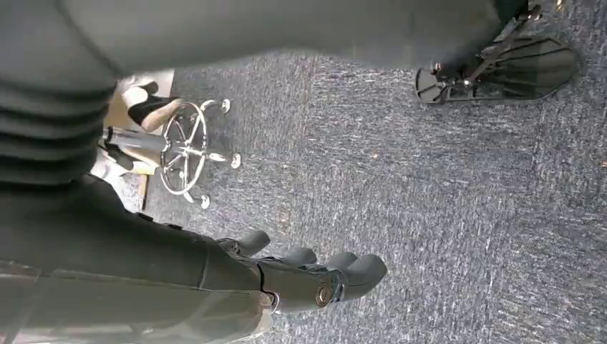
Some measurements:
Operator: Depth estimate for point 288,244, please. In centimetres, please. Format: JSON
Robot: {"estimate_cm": 100.3}
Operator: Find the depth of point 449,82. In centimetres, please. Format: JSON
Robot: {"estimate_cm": 71.6}
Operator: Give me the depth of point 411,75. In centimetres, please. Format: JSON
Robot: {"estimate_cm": 81.1}
